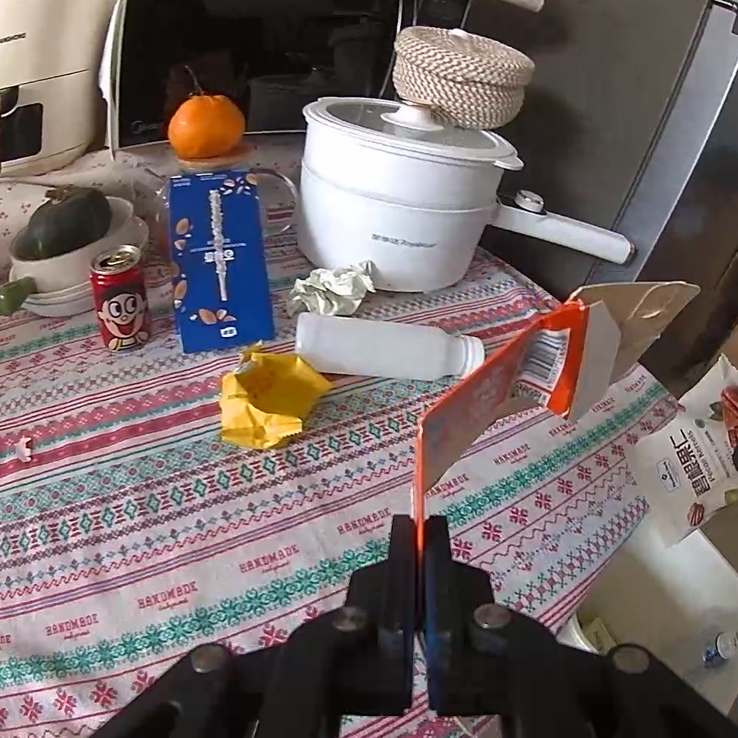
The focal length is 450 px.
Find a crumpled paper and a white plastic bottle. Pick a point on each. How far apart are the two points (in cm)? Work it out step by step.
Crumpled paper: pixel (332, 290), depth ≈ 39.7 cm
White plastic bottle: pixel (380, 348), depth ≈ 36.1 cm
Gap in the image plane ≈ 7.7 cm
Depth gap = 39.7 − 36.1 = 3.6 cm
Straight-line distance = √(gap in the image plane² + depth gap²) = √(7.7² + 3.6²) = 8.5 cm
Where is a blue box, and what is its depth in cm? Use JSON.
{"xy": [219, 257], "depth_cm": 35.7}
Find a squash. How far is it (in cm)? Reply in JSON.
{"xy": [66, 243], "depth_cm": 30.5}
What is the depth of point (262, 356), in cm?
31.0
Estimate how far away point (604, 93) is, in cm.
47.7
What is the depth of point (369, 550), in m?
0.282
